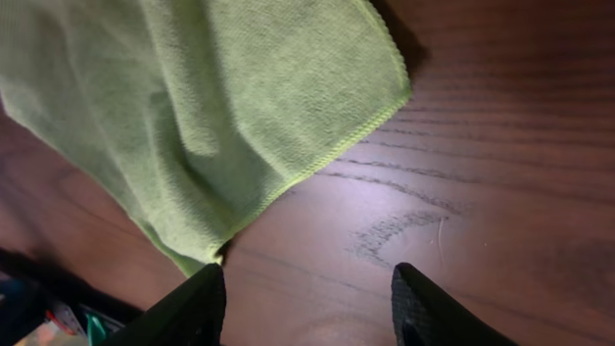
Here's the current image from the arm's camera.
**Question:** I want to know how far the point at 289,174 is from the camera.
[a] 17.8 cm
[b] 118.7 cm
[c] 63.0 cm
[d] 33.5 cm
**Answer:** a

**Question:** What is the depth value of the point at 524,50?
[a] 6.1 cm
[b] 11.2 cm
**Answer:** b

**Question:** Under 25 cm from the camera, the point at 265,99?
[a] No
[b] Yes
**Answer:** b

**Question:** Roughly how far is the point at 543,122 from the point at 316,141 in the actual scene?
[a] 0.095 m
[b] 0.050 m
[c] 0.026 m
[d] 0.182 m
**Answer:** a

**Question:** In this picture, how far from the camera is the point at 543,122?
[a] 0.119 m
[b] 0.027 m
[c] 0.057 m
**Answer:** a

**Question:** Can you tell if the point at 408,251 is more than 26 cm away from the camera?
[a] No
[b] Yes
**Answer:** a

